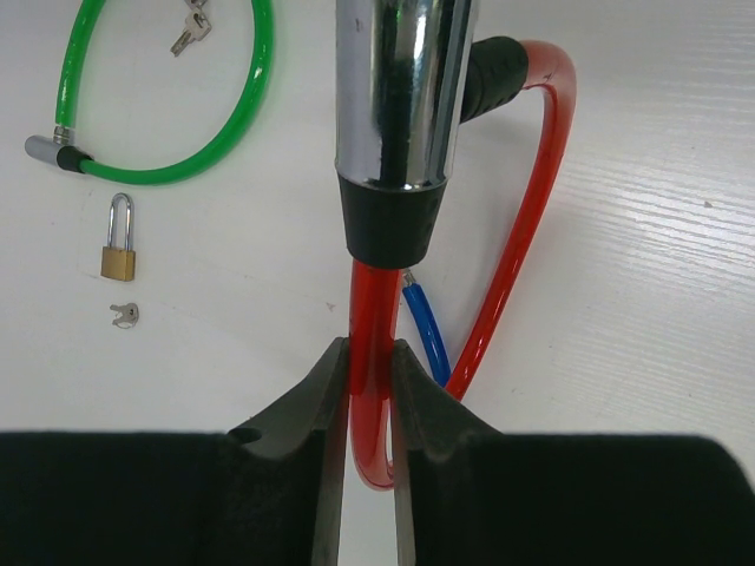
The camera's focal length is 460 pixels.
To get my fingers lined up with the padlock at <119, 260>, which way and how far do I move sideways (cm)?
left by 21.5 centimetres

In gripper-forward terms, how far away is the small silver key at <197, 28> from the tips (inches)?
11.1 inches

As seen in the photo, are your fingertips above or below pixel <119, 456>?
above

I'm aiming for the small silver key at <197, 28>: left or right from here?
left

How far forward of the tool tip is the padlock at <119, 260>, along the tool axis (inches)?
7.2 inches

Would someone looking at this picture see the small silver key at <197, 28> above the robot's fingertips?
yes

